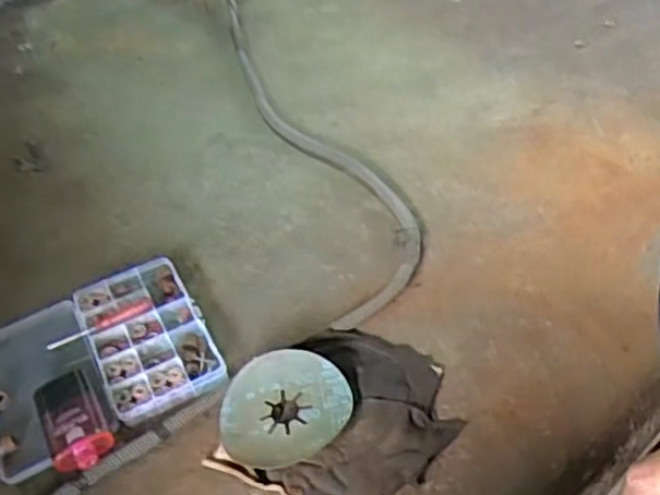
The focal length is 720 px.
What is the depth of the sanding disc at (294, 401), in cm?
60.7
